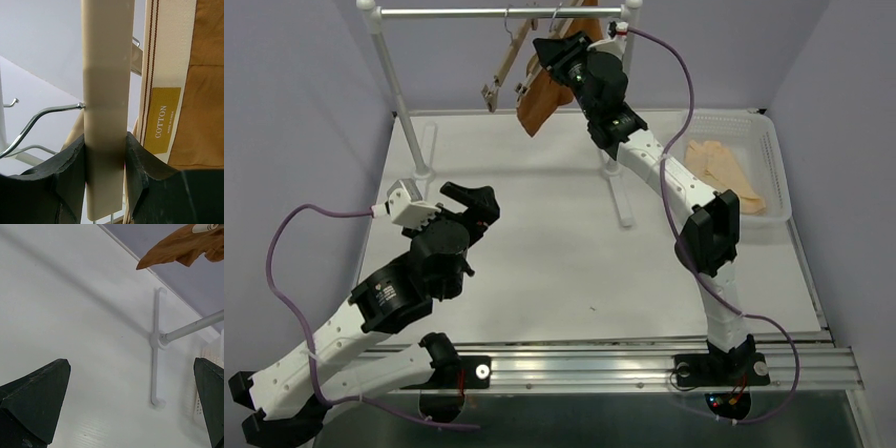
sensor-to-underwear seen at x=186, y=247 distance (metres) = 0.370
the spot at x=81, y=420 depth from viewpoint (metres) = 0.450
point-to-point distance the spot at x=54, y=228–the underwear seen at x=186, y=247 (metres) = 0.337
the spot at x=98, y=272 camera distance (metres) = 0.602
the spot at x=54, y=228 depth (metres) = 0.561
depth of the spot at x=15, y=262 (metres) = 0.474
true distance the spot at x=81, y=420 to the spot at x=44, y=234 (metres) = 0.410
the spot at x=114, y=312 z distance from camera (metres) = 0.591
